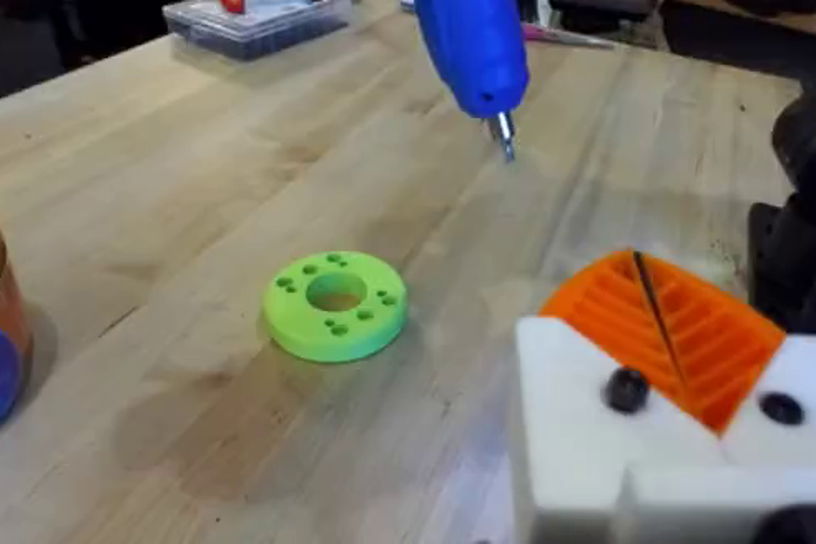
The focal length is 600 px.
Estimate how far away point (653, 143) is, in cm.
64.3
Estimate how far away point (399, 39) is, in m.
0.82
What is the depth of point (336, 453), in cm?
31.7
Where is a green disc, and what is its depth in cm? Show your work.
Location: (336, 301)
Edges: (263, 306), (406, 306)
Size in the image = 406 - 263 = 143 px
Physical size: about 8.6 cm
Depth = focal length * physical size / size in the image = 600 * 8.6 / 143 = 36.1 cm
